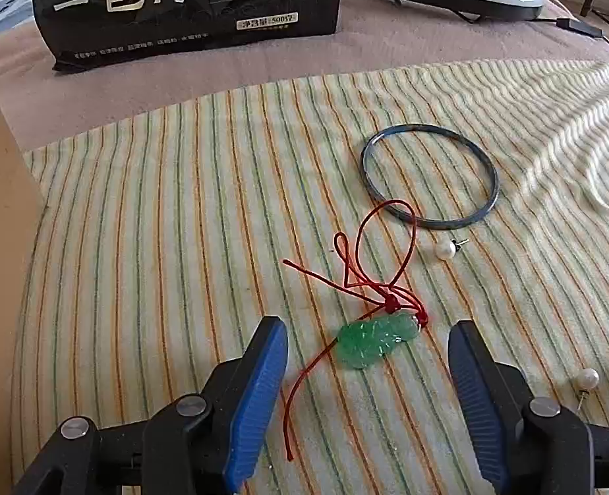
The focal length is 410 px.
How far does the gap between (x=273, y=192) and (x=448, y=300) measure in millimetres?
89

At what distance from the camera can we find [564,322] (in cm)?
14.0

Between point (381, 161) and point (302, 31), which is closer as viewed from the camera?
point (381, 161)

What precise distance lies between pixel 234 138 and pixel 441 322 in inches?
5.31

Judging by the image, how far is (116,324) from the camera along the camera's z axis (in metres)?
0.143

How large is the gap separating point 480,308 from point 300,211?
0.280 feet

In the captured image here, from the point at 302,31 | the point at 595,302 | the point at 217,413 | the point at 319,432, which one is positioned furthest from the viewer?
the point at 302,31

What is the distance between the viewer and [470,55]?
0.275 meters

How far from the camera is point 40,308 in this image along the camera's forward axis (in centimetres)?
14.5

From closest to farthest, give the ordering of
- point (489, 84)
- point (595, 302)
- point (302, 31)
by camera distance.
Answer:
point (595, 302) → point (489, 84) → point (302, 31)

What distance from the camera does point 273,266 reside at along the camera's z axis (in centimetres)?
15.9

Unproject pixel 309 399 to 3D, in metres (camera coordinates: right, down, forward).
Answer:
(0.001, 0.050, 0.128)

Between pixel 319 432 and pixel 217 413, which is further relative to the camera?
pixel 319 432

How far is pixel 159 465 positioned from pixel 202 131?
17.6cm

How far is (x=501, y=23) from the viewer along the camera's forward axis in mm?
328

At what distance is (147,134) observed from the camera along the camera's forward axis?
206mm

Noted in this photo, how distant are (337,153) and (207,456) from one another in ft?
0.517

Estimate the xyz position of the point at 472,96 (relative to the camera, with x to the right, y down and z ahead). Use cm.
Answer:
(10.6, -9.7, 23.2)

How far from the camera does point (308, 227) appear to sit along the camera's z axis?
0.171 m

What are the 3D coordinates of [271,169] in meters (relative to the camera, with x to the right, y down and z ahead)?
(-0.016, -0.036, 0.190)

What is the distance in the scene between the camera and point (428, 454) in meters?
0.116

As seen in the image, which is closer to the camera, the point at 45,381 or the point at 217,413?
the point at 217,413

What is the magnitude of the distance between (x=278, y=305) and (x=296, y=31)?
8.91 inches
